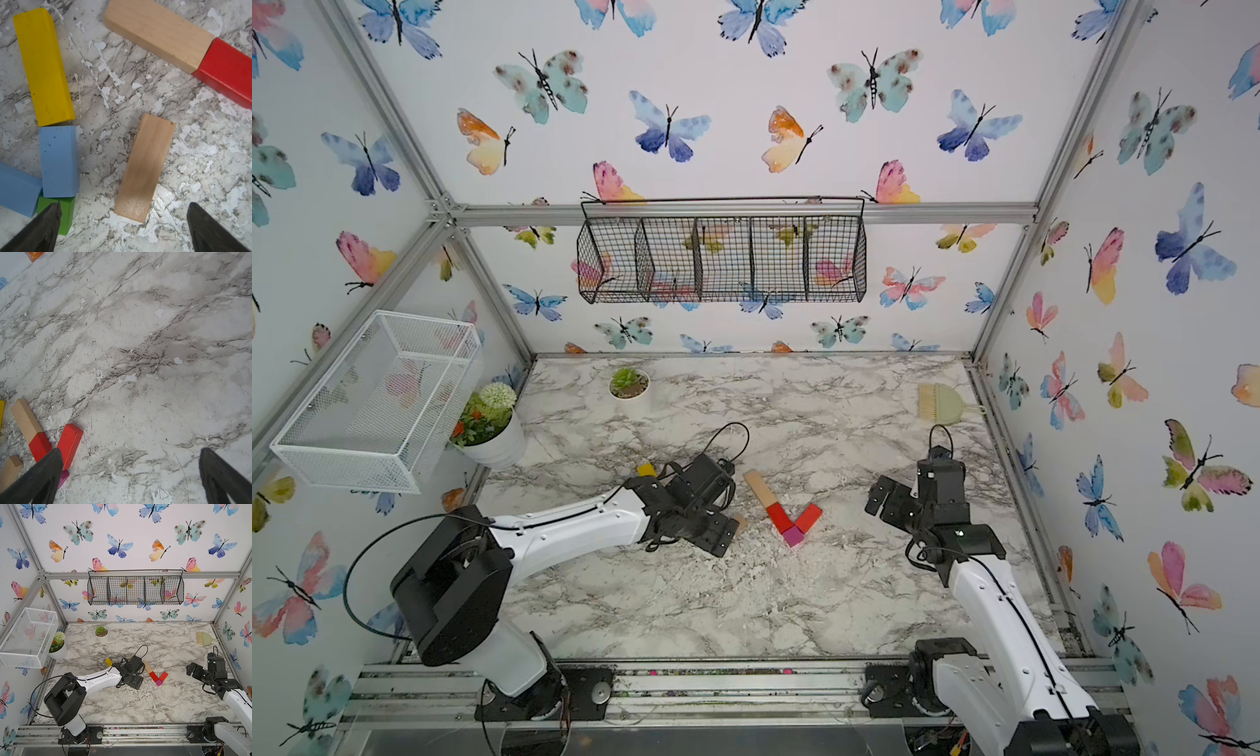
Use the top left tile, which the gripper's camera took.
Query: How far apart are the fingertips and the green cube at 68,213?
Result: The fingertips are 0.060 metres from the green cube at 68,213.
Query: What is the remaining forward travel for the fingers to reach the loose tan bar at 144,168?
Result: 0.035 metres or so.
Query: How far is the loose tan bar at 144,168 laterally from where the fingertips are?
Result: 0.021 metres right or so.
